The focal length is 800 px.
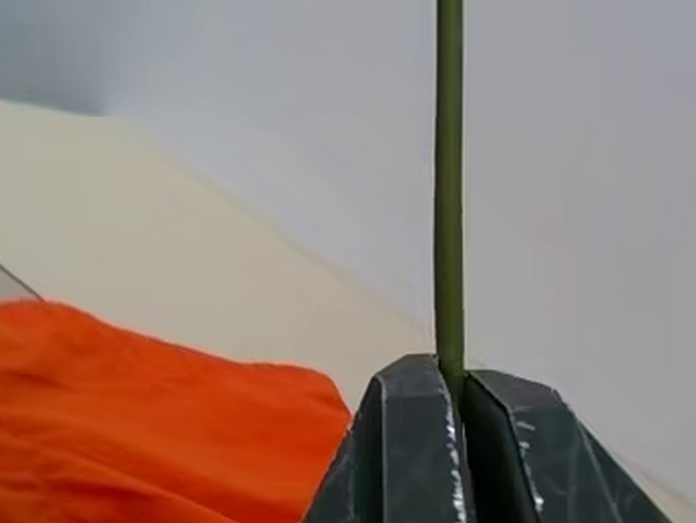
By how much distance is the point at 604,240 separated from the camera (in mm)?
570

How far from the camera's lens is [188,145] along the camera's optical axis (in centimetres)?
75.5

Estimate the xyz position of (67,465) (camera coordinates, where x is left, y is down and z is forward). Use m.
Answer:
(0.094, 0.069, 0.266)

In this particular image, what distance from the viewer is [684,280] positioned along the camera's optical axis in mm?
544

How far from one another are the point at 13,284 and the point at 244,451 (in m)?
0.158

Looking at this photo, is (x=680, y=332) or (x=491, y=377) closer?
(x=491, y=377)

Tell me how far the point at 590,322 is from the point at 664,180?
114 millimetres

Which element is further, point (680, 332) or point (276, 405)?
point (680, 332)

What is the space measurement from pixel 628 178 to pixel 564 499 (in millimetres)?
535

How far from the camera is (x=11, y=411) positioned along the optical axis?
1.002ft

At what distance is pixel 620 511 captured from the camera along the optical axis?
0.208ft

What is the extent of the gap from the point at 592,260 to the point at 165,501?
40.4cm

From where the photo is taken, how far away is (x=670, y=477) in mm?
548

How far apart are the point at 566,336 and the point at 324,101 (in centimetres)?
27.7

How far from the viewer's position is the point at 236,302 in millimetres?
522

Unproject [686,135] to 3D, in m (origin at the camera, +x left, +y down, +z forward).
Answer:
(-0.232, -0.086, 0.540)

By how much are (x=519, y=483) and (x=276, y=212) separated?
0.649 m

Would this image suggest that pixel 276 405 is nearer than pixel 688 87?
Yes

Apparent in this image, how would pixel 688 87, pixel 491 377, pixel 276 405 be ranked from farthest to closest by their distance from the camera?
pixel 688 87 → pixel 276 405 → pixel 491 377

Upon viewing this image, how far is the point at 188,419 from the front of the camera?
352mm

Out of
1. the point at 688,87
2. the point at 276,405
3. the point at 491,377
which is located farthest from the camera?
the point at 688,87

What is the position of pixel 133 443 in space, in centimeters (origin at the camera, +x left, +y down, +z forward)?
(8.2, 7.0, 30.3)

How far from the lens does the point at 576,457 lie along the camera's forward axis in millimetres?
69
